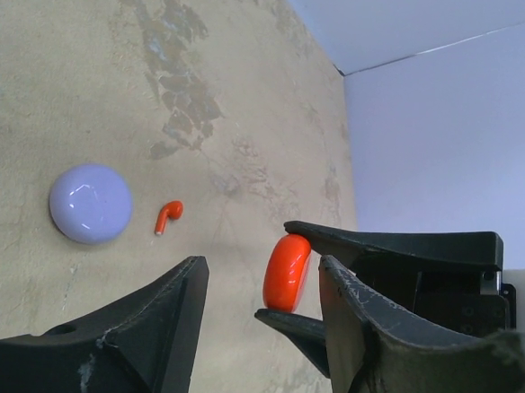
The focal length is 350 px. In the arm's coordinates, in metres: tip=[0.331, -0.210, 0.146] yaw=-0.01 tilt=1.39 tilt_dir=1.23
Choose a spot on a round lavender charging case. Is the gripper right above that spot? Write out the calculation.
Round lavender charging case: pixel (90, 196)
Going straight down, the gripper lands at: (72, 285)
Error right in the picture ~ -0.013 m, ignoring height (the point only appears right of the landing spot because of the viewpoint)
Error up in the picture ~ 0.049 m
Picture right, in the arm's axes = (cos(yaw), sin(yaw)) = (cos(-0.01), sin(-0.01)) = (1.000, -0.010)
Picture up, in the arm's axes = (-sin(yaw), cos(yaw)) = (0.010, 1.000)
Move = error right * picture right + error up * picture up = -0.013 * (1.000, -0.010) + 0.049 * (0.010, 1.000) = (-0.013, 0.049) m
Target = tip + move = (0.331, -0.210) + (-0.013, 0.049) = (0.318, -0.161) m
Distance to move = sqrt((-0.013)**2 + 0.049**2) = 0.051 m
Lined up (within 0.02 m)? 0.051 >= 0.02, so no
